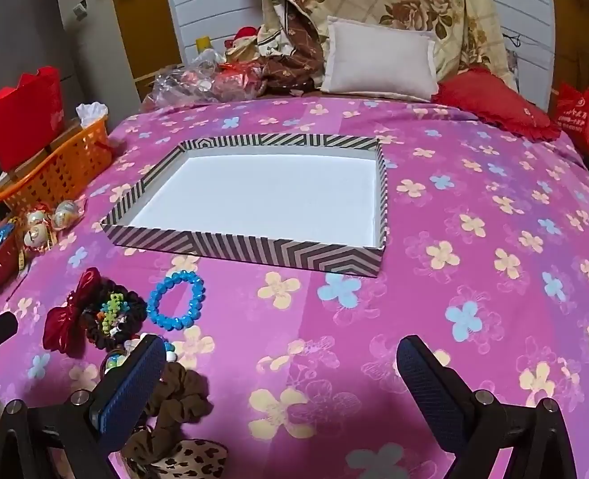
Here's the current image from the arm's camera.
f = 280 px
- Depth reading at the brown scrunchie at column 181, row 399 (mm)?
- Roughly 155 millimetres.
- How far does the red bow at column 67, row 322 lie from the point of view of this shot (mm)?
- Roughly 194 millimetres.
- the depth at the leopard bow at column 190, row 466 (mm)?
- Roughly 123 millimetres.
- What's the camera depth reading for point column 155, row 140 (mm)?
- Roughly 584 millimetres.
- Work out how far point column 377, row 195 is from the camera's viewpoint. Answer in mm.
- Roughly 314 millimetres.
